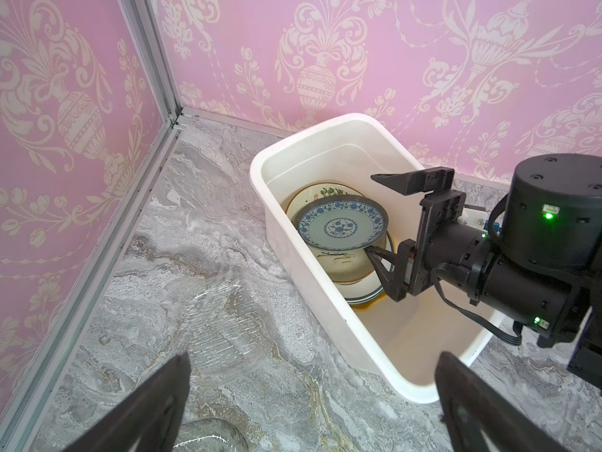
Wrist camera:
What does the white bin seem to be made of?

The white bin seems to be made of plastic.

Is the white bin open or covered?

Open at the top

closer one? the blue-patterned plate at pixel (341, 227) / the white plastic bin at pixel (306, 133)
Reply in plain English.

In this photo, of the blue-patterned plate at pixel (341, 227) and the white plastic bin at pixel (306, 133), the one closer to the camera is the white plastic bin.

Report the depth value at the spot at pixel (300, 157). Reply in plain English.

From the lens, the spot at pixel (300, 157) is about 38.8 cm away.

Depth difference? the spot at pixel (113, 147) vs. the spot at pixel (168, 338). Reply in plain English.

The difference in camera distance, the spot at pixel (113, 147) minus the spot at pixel (168, 338), is 8.4 cm.

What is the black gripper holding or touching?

A blue-patterned plate

